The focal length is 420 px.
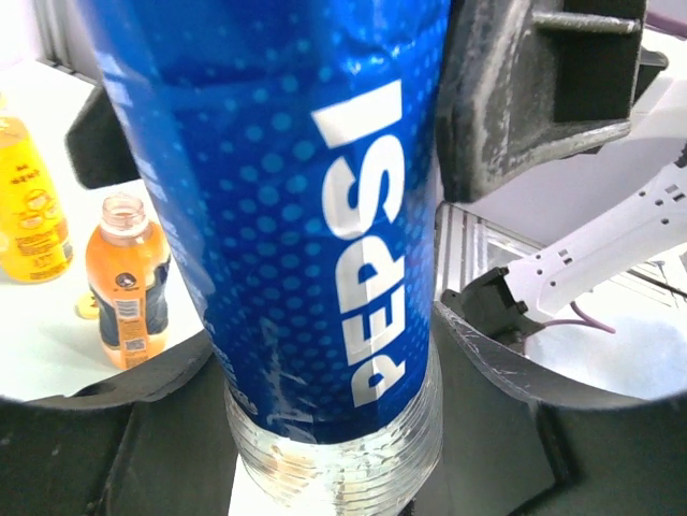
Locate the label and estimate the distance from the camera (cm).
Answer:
(322, 269), 6.2 cm

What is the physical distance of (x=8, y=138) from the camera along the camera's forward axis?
1.119 feet

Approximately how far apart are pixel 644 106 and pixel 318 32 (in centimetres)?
27.6

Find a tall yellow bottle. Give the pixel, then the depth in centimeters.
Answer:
(27, 204), 37.9 centimeters

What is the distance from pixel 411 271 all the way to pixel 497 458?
0.04 metres

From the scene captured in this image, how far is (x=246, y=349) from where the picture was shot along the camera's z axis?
76 mm

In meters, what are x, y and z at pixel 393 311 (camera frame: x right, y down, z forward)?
(0.008, 0.009, 0.073)

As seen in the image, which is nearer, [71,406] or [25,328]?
[71,406]

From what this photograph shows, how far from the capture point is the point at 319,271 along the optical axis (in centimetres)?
6.2

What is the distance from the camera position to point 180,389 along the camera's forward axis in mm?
86

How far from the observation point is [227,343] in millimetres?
78

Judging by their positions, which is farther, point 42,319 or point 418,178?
point 42,319

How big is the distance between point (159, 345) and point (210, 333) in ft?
1.23

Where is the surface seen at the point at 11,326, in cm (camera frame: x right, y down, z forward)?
(-33.9, 6.5, 41.8)

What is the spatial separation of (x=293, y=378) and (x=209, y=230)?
0.108 ft

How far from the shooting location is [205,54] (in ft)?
0.15

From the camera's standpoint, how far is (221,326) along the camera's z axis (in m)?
0.07

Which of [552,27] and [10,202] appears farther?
[10,202]

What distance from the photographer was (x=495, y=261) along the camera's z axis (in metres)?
0.72
